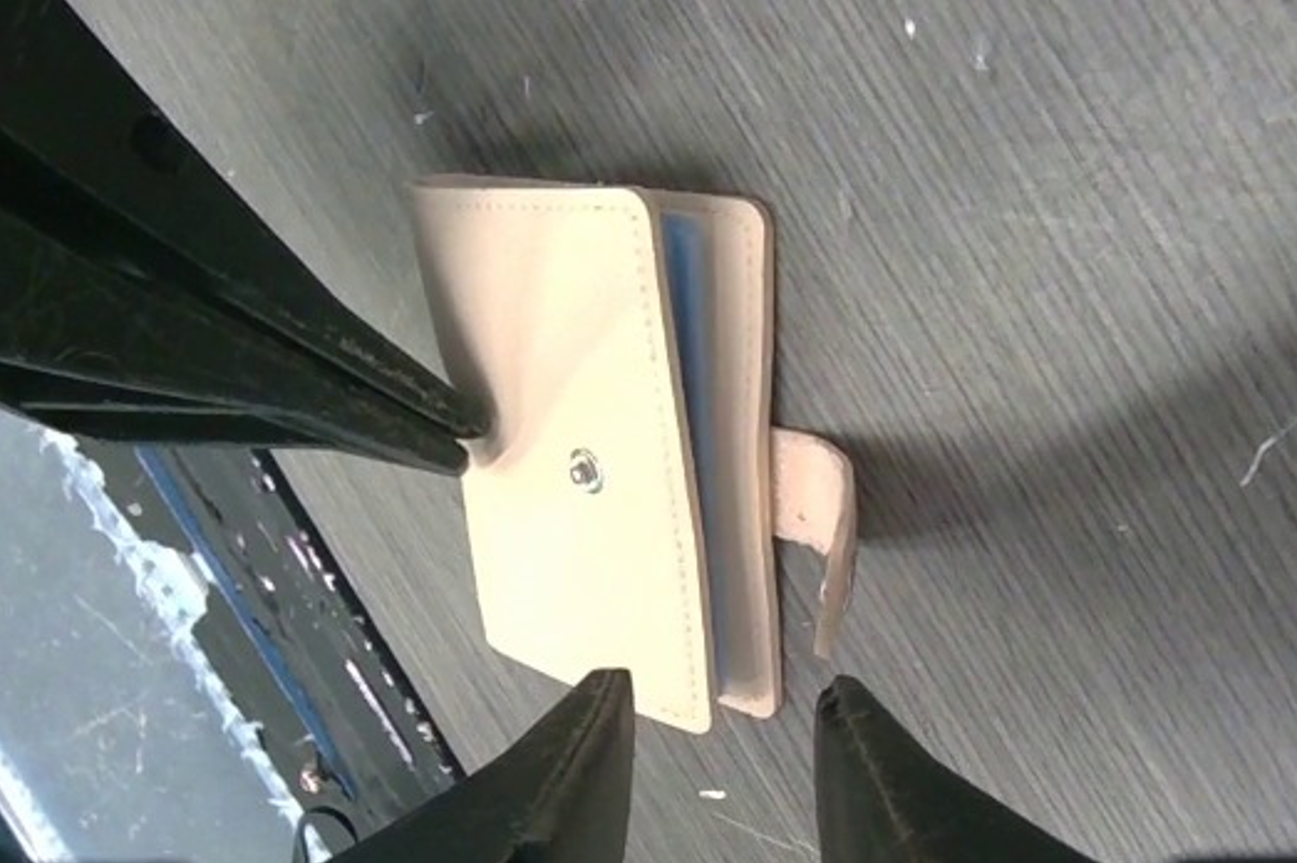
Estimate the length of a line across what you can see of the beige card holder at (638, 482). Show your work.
Real size ≈ 10.3 cm
Edge pixels: (604, 186), (698, 731)
Size in pixels = √((698 − 604)² + (731 − 186)²) = 553 px
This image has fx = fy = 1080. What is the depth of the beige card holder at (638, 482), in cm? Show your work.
Depth = focal length × real size / size in pixels = 1080 × 10.3 / 553 = 20.1 cm
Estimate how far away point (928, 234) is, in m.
0.162
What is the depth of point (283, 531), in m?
0.323
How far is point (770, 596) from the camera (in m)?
0.207
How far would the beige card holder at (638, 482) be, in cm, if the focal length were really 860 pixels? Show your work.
Depth = focal length × real size / size in pixels = 860 × 10.3 / 553 = 16.0 cm
